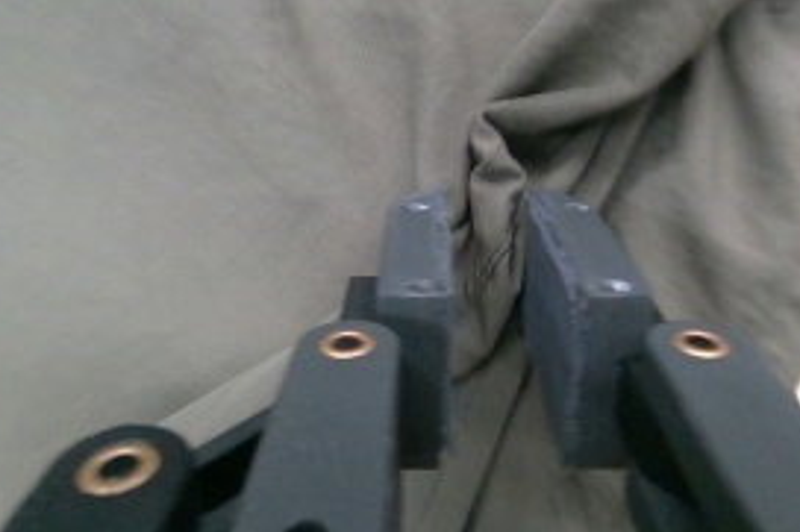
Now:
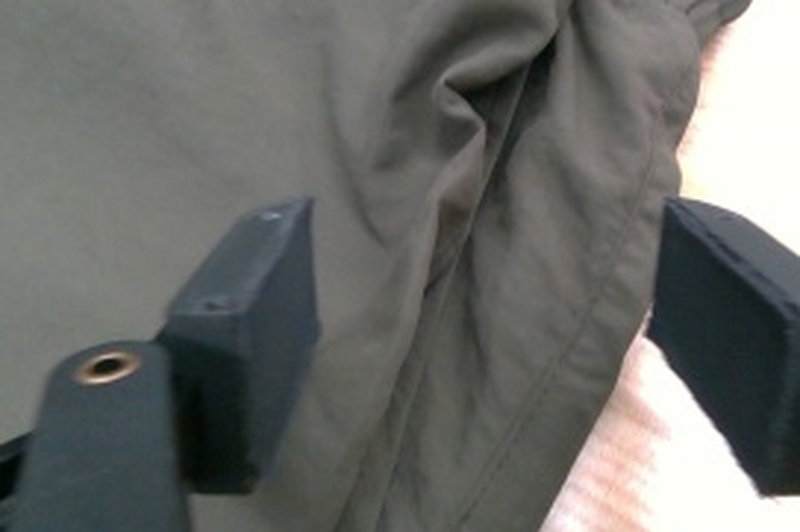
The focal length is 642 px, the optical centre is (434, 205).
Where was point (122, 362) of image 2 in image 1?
on the gripper
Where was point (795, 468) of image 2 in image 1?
on the gripper
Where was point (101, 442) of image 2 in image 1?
on the gripper
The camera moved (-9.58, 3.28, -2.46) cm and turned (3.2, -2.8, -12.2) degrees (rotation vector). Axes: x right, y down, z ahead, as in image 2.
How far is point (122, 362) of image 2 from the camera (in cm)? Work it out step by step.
In image 1: it moves with the camera, so can't triangulate
Depth: about 6.3 cm
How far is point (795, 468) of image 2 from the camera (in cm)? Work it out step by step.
In image 1: it moves with the camera, so can't triangulate
Depth: about 6.6 cm
